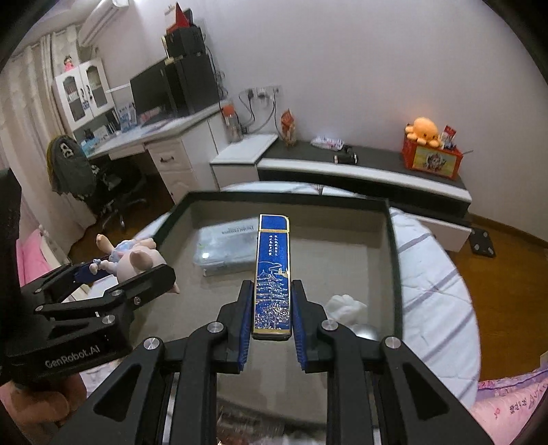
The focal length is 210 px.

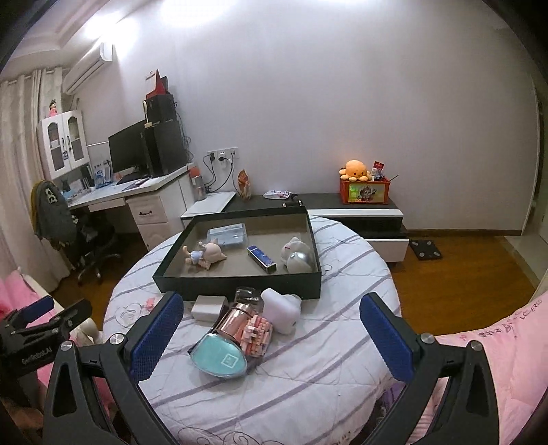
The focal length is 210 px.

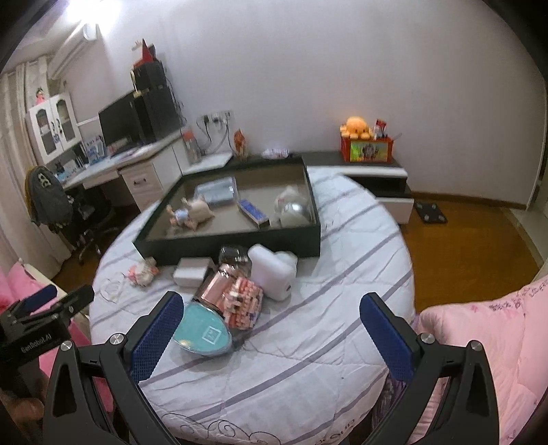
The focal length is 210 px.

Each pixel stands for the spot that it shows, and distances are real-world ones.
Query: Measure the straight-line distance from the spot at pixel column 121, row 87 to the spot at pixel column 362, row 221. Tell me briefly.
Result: 2.053 meters or so.
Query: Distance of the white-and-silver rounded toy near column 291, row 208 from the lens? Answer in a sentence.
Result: It's about 0.293 meters away.
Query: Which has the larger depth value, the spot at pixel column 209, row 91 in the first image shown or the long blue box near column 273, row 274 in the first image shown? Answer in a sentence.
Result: My answer is the spot at pixel column 209, row 91 in the first image shown.
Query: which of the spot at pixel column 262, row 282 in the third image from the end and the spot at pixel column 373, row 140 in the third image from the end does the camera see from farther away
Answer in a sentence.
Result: That would be the spot at pixel column 373, row 140 in the third image from the end.
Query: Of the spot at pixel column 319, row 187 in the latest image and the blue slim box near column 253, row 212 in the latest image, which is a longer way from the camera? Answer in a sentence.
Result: The spot at pixel column 319, row 187 in the latest image is the more distant one.
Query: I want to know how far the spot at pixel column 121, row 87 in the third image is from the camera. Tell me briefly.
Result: Estimated at 1.127 meters.
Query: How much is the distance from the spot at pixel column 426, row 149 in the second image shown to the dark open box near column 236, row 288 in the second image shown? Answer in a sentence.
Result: I get 1.695 meters.
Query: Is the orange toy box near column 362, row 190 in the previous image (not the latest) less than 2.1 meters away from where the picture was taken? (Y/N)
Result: Y
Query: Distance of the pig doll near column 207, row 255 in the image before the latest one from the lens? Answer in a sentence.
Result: I'd estimate 0.400 meters.
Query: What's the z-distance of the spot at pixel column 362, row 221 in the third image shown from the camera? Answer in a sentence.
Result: The camera is 0.316 meters from the spot at pixel column 362, row 221 in the third image shown.
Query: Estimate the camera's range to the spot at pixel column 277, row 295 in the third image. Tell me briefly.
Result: Roughly 0.226 meters.
